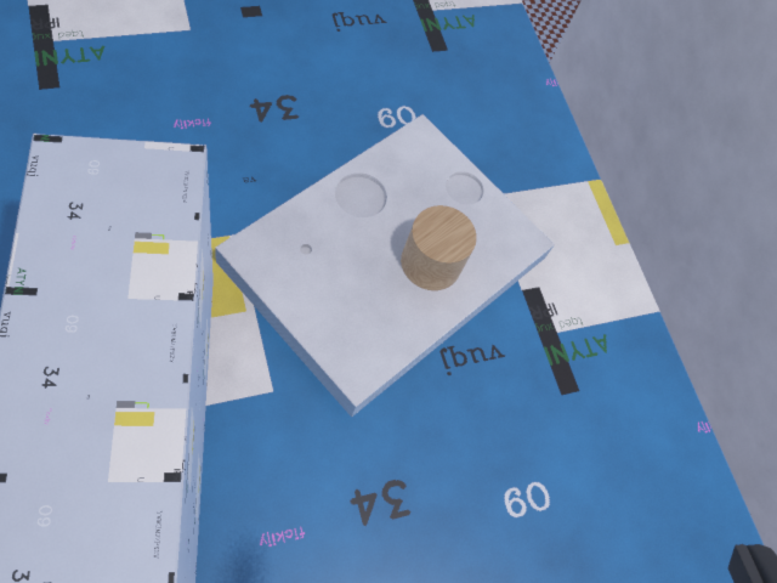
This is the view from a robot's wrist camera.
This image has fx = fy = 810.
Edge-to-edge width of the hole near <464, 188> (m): 0.025 metres
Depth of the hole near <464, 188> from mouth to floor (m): 0.004 metres
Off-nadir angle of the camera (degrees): 28 degrees
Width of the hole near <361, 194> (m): 0.032 metres
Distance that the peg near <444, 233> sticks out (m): 0.035 metres
